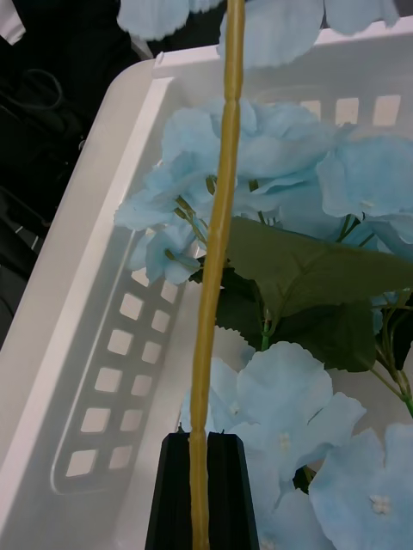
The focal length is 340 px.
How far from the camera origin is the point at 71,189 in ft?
1.354

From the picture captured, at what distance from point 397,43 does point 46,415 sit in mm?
285

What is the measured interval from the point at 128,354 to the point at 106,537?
0.431 feet

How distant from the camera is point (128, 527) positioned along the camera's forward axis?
242 millimetres

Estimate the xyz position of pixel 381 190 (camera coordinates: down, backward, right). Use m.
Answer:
(-0.030, -0.119, 0.063)

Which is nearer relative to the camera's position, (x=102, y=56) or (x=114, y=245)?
(x=114, y=245)

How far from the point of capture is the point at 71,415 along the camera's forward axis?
0.644 ft

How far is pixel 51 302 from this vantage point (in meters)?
0.356

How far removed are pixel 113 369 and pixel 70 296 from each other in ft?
0.193

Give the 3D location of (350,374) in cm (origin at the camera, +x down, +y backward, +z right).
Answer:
(6.9, -23.2, 10.1)

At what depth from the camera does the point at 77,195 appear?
0.405 meters

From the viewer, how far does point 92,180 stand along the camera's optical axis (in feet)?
1.334

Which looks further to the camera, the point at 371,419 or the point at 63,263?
the point at 63,263

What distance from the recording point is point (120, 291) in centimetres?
22.4

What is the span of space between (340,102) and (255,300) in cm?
15.0

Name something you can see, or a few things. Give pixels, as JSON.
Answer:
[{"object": "blue flower", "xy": [259, 146]}]

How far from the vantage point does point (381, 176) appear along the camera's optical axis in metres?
0.118

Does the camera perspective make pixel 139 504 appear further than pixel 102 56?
No
